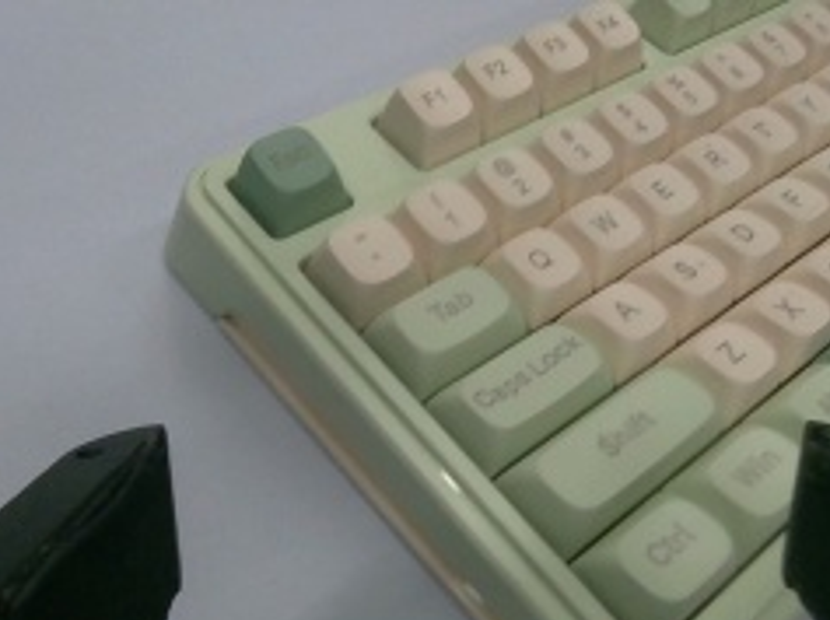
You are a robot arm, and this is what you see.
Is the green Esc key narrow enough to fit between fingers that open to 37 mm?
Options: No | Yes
Yes

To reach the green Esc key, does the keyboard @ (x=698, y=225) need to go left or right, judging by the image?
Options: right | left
left

